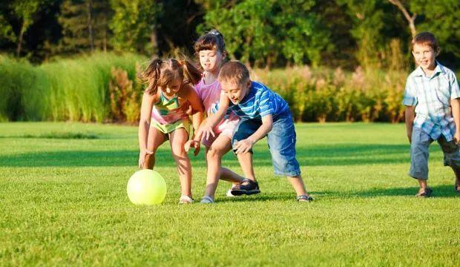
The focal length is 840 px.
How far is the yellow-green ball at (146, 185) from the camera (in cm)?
721.9
